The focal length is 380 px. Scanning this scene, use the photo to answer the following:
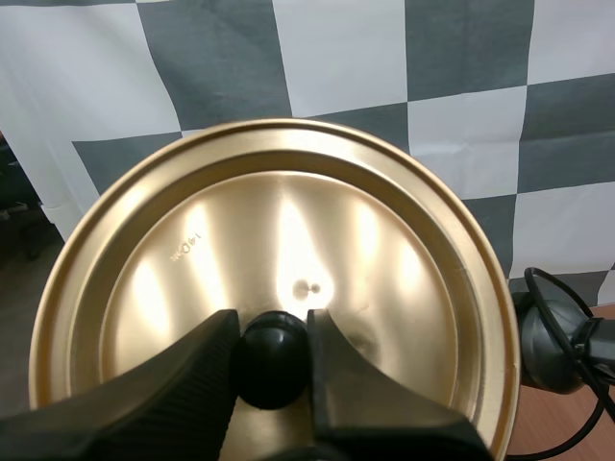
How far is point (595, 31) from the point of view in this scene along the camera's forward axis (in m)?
0.456

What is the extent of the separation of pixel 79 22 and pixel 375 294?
1.613 ft

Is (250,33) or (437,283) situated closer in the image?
(437,283)

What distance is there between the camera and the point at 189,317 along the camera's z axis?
0.523 feet

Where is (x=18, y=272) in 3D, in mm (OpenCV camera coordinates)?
(-1918, 276, 2400)

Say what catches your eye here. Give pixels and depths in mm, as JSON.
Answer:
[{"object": "lid", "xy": [289, 250], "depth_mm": 166}]

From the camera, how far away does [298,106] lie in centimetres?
49.9

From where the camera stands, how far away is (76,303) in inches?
5.89

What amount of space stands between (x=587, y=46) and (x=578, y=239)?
281mm

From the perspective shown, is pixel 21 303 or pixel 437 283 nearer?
pixel 437 283

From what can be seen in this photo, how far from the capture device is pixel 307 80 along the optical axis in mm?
486

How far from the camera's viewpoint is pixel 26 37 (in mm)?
441

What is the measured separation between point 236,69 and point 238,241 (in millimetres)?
378

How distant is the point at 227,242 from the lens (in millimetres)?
166

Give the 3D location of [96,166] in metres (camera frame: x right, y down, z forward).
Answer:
(-0.305, -0.089, 0.520)

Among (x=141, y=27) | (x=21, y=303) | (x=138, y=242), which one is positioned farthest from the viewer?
(x=21, y=303)

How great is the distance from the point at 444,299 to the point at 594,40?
492 millimetres

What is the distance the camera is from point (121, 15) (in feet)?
1.434
